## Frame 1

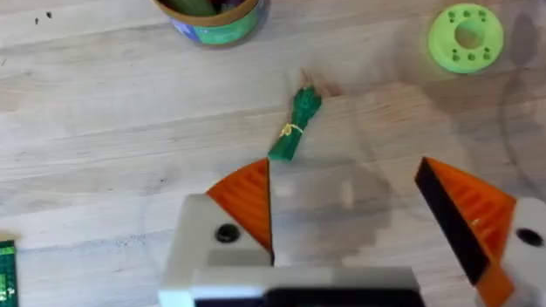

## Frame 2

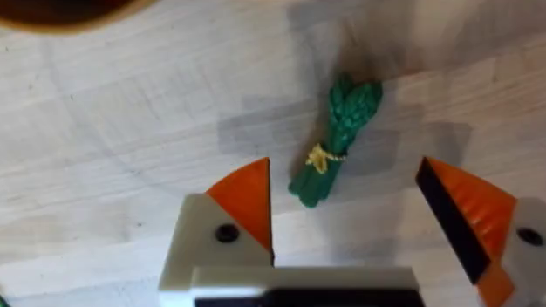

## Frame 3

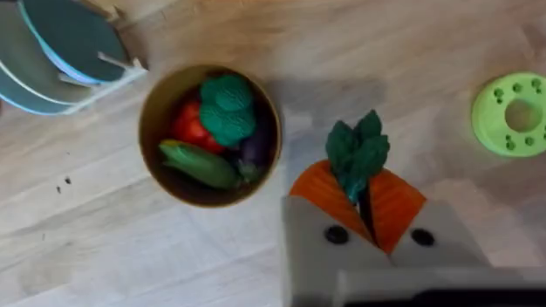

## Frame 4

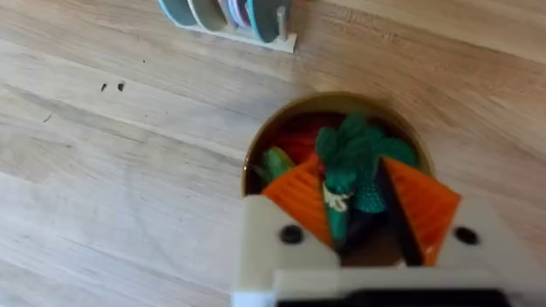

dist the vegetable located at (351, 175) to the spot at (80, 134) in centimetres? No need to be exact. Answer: 29 cm
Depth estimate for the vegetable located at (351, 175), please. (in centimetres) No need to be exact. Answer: 23 cm
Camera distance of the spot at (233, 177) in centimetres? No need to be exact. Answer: 33 cm
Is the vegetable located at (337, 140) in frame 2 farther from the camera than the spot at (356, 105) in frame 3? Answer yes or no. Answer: no
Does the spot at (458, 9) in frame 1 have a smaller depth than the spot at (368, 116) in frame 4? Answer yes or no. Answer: no
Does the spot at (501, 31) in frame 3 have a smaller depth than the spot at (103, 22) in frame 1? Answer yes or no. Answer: yes
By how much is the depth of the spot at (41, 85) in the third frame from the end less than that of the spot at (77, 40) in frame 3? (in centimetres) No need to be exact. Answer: 9 cm
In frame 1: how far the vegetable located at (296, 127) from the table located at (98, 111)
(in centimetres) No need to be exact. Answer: 26 cm
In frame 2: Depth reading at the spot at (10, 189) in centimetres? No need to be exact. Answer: 27 cm
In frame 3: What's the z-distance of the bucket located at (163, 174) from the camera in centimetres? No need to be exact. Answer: 32 cm
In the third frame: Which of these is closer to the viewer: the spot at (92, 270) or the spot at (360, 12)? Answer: the spot at (360, 12)
